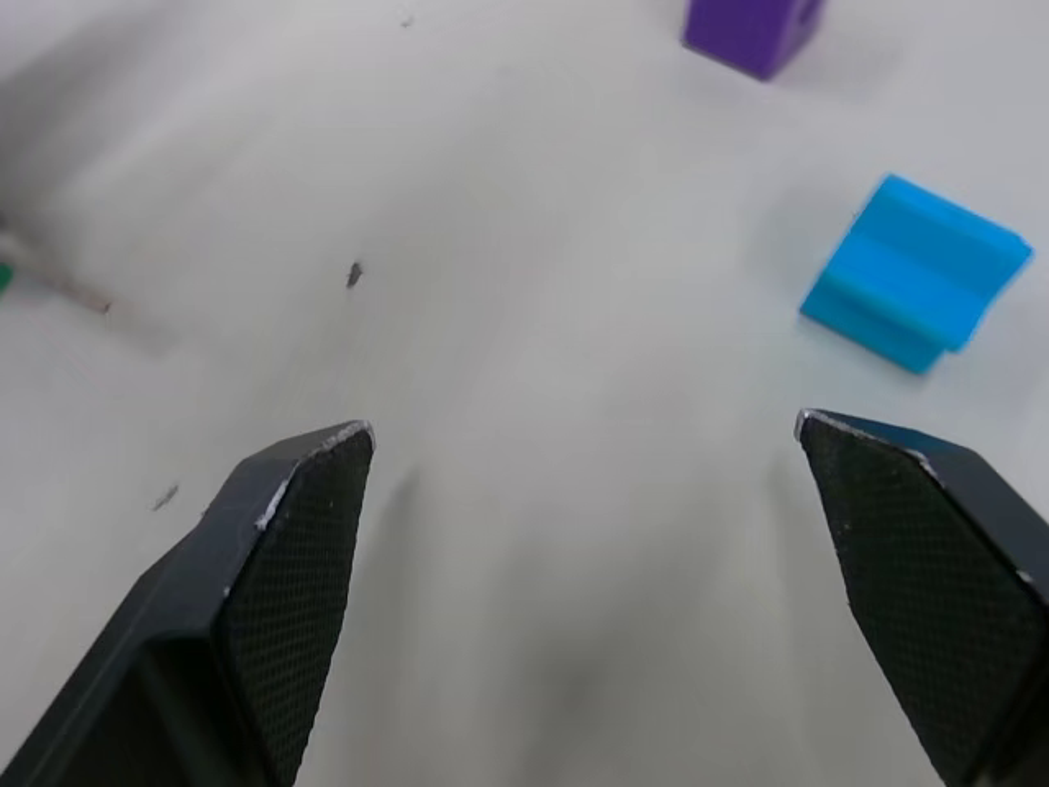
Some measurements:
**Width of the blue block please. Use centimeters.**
2.9 centimetres

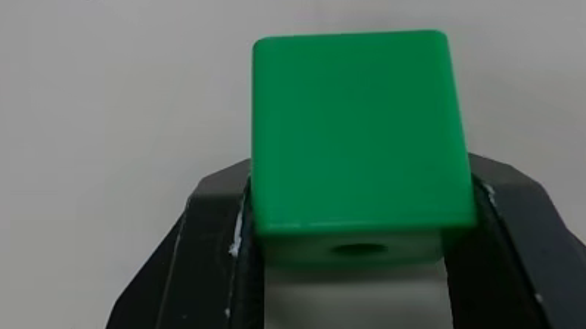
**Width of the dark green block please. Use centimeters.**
2.7 centimetres

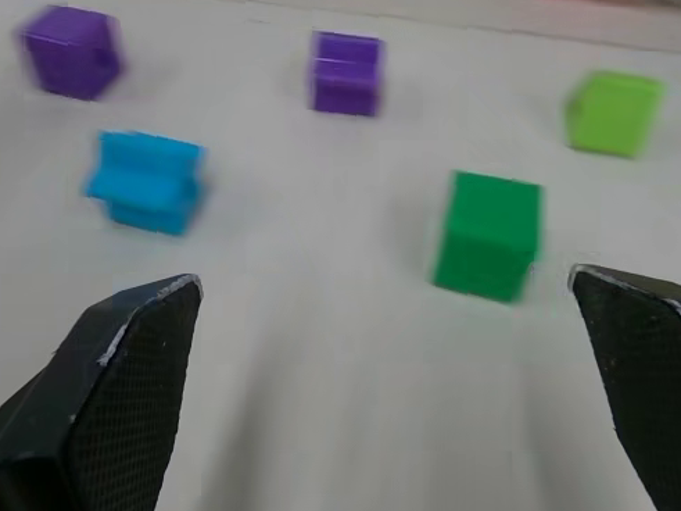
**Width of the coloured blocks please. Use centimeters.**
2.8 centimetres

